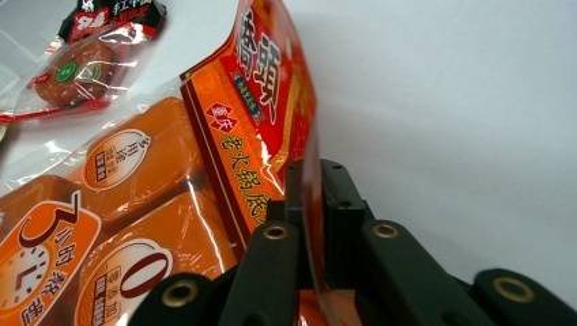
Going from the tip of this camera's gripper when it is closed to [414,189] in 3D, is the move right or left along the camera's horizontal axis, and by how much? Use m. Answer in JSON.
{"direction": "right", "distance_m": 0.036}

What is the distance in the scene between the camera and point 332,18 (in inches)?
7.01

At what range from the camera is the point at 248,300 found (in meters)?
0.05

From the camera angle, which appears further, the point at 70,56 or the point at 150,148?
the point at 70,56

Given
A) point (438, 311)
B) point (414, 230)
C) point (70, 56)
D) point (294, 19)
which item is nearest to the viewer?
point (438, 311)

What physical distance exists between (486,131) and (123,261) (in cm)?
14.1

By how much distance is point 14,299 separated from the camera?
0.372 ft

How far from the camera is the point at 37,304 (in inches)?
4.28

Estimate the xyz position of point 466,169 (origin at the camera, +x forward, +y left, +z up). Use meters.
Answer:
(0.103, -0.062, -0.002)

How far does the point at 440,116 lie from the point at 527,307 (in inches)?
3.33

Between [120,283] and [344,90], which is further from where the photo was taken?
[344,90]

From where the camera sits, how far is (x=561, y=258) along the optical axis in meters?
0.08

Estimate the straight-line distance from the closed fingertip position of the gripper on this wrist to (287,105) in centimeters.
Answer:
2.9

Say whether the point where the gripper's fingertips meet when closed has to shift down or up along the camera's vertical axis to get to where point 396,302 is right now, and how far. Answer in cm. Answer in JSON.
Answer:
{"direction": "down", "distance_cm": 1.8}

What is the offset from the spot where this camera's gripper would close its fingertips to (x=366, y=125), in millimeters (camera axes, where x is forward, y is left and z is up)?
(15, -25, 23)

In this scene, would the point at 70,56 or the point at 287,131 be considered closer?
the point at 287,131

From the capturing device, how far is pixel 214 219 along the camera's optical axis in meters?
0.09

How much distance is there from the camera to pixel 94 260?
0.365 feet

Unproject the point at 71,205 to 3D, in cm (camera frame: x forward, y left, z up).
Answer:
(13.1, 9.6, -1.9)

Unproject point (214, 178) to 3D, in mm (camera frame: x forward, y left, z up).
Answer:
(97, 24, -5)

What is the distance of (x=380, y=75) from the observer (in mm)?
140

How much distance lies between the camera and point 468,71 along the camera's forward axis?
4.92 inches

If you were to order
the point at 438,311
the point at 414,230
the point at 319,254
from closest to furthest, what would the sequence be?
the point at 438,311 < the point at 319,254 < the point at 414,230

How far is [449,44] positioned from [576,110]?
5.7 centimetres

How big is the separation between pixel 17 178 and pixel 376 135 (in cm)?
23.7

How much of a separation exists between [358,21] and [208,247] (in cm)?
14.9
